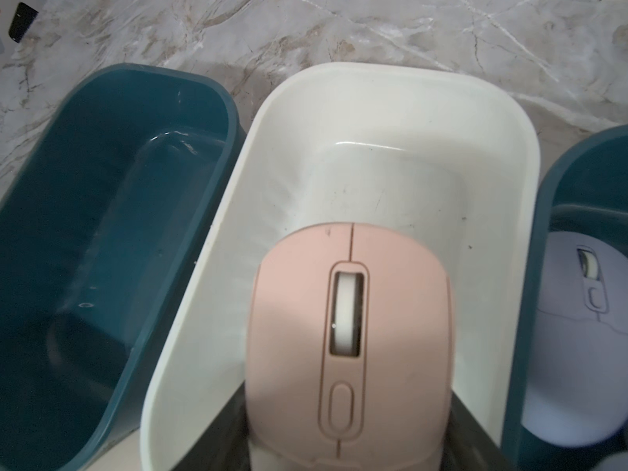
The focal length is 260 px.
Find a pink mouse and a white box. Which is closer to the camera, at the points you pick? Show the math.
Pink mouse: at (348, 346), depth ~ 6.6 cm
White box: at (381, 77), depth ~ 16.1 cm
Depths: 6.6 < 16.1
Closer: pink mouse
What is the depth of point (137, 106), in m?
0.229
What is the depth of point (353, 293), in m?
0.069
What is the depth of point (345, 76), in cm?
16.5
